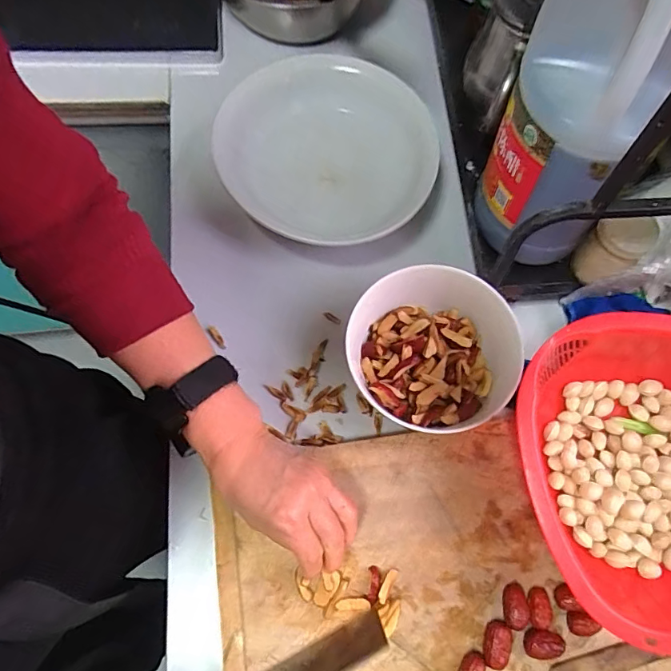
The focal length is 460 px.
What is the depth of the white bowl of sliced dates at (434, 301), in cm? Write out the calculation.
Edge pixels: (344, 349), (523, 349)
Physical size: about 16.6 cm
Size in pixels = 523 - 344 = 179 px
Distance = focal length * physical size / size in pixels = 460 * 16.6 / 179 = 42.7 cm
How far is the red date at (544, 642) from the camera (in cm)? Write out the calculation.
Edge pixels: (522, 645), (565, 645)
Physical size: about 3.4 cm
Size in pixels = 565 - 522 = 43 px
Distance = focal length * physical size / size in pixels = 460 * 3.4 / 43 = 36.4 cm
